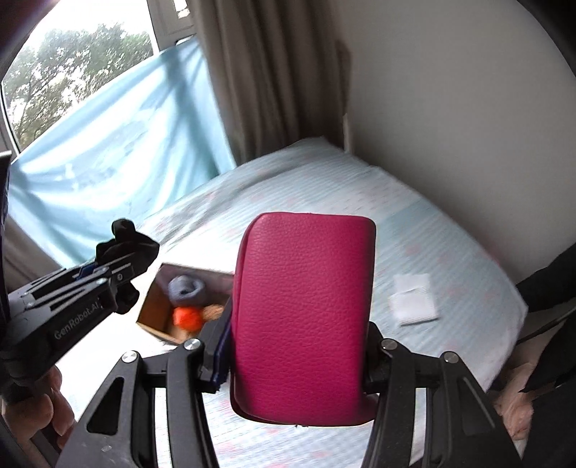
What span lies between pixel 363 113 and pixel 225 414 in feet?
3.706

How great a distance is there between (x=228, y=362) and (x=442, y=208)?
89.6cm

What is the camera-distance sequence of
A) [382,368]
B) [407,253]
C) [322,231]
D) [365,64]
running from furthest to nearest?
1. [365,64]
2. [407,253]
3. [322,231]
4. [382,368]

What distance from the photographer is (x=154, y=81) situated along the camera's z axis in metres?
0.598

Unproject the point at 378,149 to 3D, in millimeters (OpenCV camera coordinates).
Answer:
(398, -427, 854)

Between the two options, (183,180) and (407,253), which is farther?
(183,180)

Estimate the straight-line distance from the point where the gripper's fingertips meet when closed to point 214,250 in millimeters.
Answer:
544

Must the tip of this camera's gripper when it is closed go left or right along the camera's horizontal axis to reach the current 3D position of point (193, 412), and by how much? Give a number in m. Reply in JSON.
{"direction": "left", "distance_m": 0.026}

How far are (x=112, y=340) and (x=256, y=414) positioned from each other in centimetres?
70.1

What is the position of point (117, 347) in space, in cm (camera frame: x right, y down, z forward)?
(-50.8, 30.1, 45.7)

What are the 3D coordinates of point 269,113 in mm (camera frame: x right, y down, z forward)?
(-77, -548, 797)

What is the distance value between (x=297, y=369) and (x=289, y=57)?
102.7 centimetres

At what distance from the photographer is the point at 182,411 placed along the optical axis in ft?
0.137

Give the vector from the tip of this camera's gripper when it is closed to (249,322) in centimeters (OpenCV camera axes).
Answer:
(-1.6, -0.7, -4.7)

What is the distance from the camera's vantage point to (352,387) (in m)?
0.068

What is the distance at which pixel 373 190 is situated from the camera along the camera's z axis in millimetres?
678

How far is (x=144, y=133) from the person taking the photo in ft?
2.380

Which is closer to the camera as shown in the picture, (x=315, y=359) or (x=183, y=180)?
(x=315, y=359)

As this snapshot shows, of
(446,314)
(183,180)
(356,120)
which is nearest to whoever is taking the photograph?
(446,314)

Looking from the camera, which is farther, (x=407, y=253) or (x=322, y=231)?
(x=407, y=253)

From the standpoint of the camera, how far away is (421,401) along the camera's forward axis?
0.970 ft

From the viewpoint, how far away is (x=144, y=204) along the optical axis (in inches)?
36.42

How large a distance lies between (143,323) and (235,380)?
0.480 meters

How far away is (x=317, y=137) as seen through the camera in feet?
3.011

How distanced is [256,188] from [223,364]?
728mm

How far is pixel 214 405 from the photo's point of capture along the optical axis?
1.180 ft

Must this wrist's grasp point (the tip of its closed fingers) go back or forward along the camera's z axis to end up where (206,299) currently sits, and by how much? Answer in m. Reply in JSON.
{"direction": "forward", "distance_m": 0.354}
